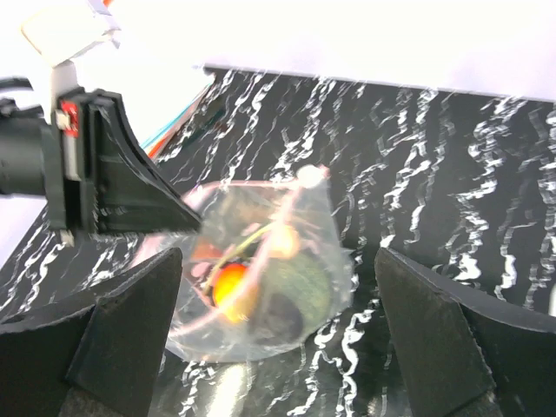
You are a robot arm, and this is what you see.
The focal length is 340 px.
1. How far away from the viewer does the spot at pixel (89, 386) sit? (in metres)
Somewhere near 0.08 metres.
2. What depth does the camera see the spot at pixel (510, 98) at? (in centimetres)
Approximately 63 centimetres.
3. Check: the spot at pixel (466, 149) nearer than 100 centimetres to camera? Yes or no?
Yes.
